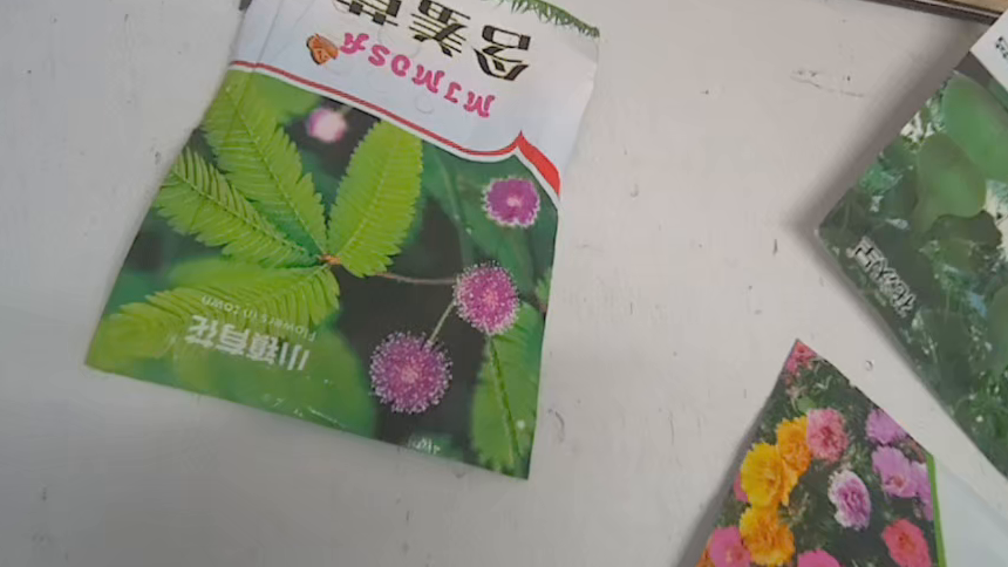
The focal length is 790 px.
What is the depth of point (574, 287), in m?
0.232
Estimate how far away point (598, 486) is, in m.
0.208
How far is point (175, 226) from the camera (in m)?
0.196
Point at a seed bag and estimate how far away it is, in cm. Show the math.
Location: (335, 268)
Opposite edges: (193, 133), (557, 226)
Span in pixels = √((557 - 193)² + (226 - 133)²) = 376 px
Real span ≈ 10.5 cm
Depth = focal length · real span / span in pixels = 790 · 10.5 / 376 = 22.1 cm
